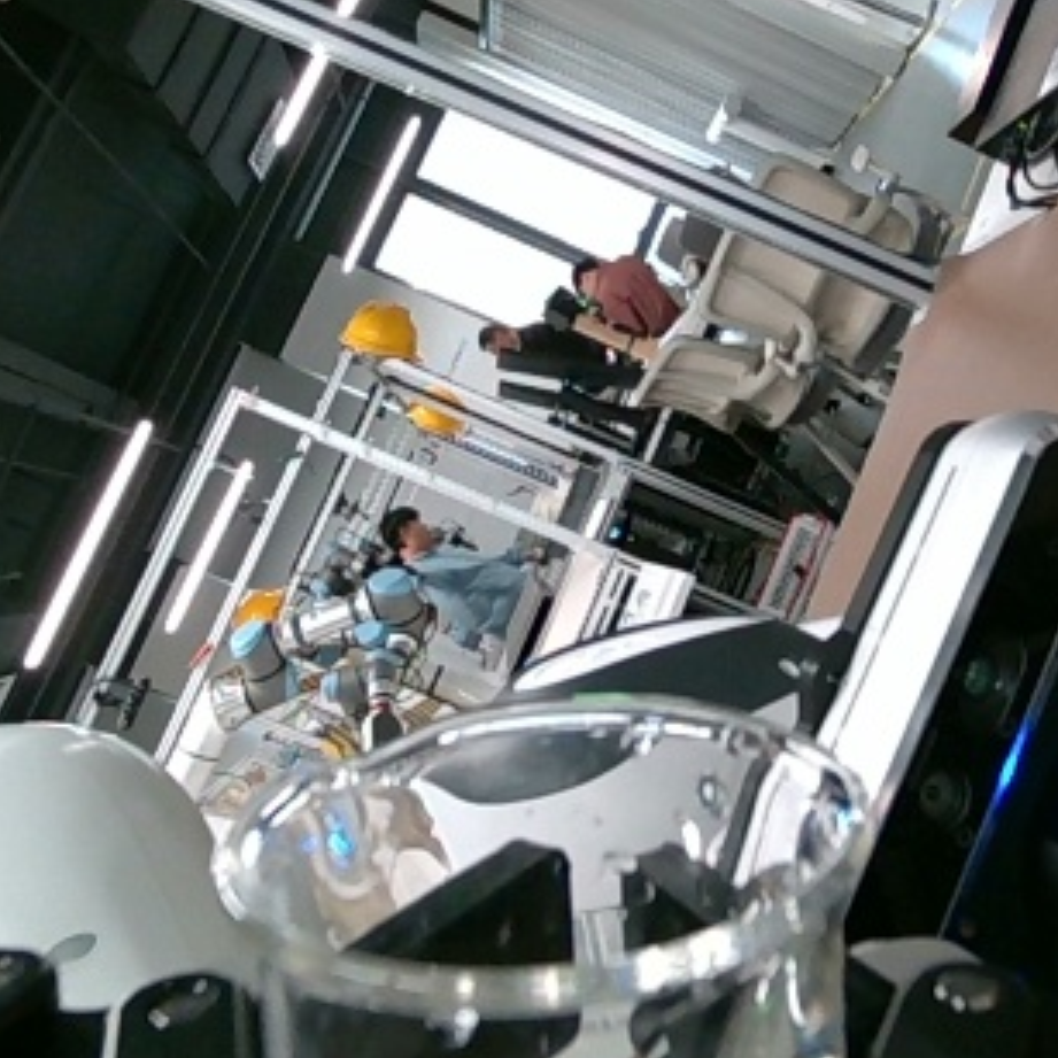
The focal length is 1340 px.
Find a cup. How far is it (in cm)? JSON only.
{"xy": [553, 977], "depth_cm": 9.6}
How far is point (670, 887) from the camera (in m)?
0.133
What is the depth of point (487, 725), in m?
0.143
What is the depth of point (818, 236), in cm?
138.6
